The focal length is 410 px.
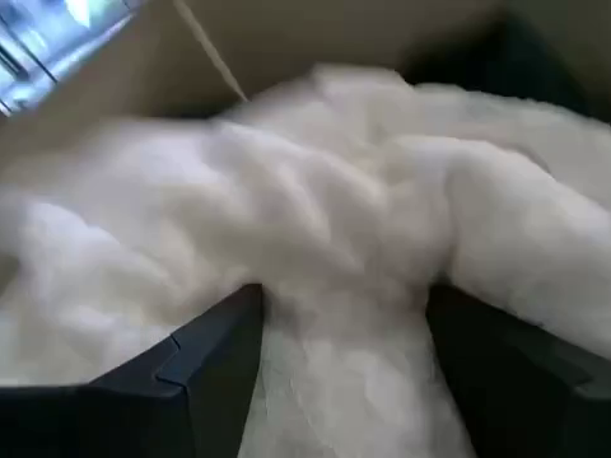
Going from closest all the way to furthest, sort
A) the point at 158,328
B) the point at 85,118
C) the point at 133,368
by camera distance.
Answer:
the point at 133,368, the point at 158,328, the point at 85,118

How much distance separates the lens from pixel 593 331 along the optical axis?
68mm

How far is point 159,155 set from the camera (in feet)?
0.38

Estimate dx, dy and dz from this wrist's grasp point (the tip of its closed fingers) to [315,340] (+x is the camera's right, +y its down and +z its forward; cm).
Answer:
(-0.8, 0.6, -1.8)

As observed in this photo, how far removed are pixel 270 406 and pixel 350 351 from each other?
2.0 cm

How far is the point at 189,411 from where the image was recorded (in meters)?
0.06

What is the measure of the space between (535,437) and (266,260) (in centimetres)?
6.1

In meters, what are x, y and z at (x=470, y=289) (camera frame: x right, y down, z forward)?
(0.034, 0.013, 0.086)

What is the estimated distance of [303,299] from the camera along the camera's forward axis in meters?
0.09

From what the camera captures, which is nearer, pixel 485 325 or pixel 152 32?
pixel 485 325

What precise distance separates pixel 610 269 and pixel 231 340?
6.6 centimetres

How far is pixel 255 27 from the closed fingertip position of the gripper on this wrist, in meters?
0.12

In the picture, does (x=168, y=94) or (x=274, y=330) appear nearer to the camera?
(x=274, y=330)

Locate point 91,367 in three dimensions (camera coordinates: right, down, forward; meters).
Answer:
(-0.045, 0.029, 0.086)

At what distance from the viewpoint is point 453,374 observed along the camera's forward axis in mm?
91

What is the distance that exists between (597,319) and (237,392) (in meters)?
0.07

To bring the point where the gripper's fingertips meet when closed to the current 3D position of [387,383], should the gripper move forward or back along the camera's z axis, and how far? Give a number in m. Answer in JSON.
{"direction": "back", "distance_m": 0.023}

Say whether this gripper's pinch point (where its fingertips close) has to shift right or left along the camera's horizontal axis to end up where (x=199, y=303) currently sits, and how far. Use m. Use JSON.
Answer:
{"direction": "left", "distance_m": 0.035}

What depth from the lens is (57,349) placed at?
0.293ft

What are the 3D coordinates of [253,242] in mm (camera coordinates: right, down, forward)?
(-12, 3, 97)

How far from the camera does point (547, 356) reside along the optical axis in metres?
0.07

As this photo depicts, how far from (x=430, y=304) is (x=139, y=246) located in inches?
2.88

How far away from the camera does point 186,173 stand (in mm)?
108

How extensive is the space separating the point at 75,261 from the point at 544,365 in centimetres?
9.7

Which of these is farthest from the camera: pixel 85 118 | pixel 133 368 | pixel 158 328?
pixel 85 118

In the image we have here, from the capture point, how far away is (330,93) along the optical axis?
120 mm
